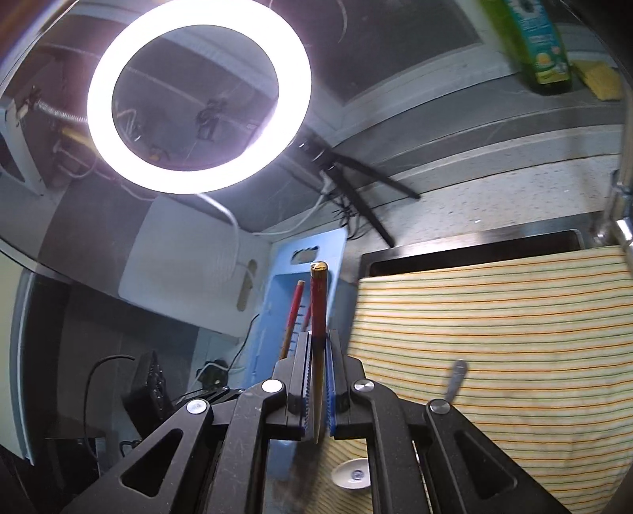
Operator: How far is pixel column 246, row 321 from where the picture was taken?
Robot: ~611 mm.
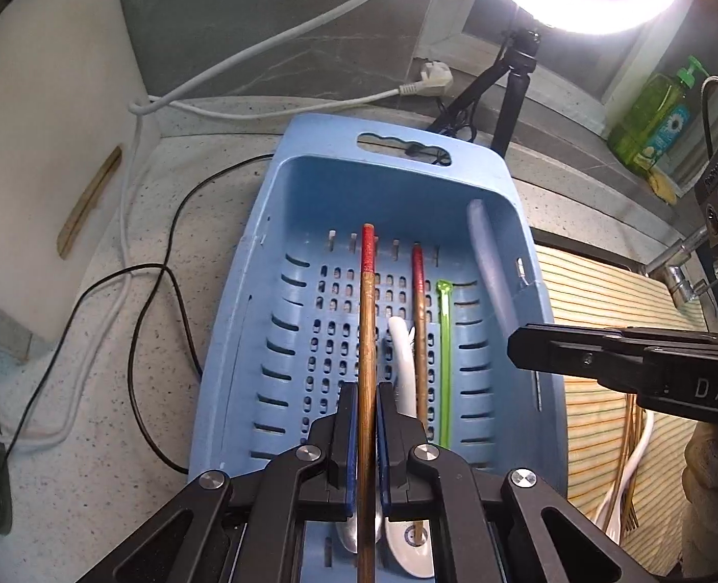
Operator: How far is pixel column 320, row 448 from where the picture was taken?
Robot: ~82 mm.
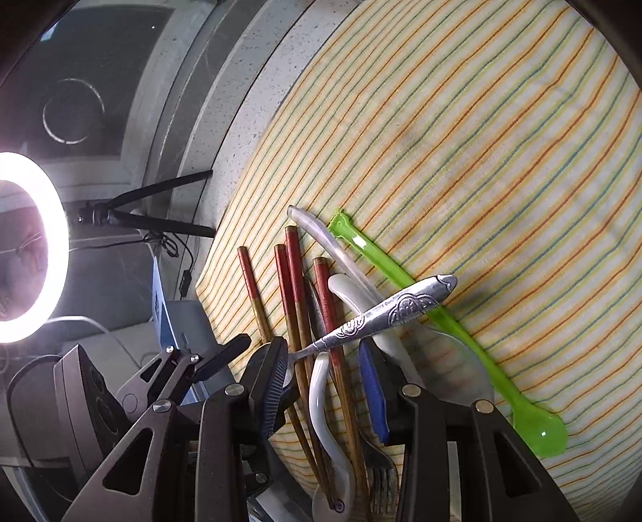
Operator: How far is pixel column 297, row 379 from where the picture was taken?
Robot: ~155 mm.
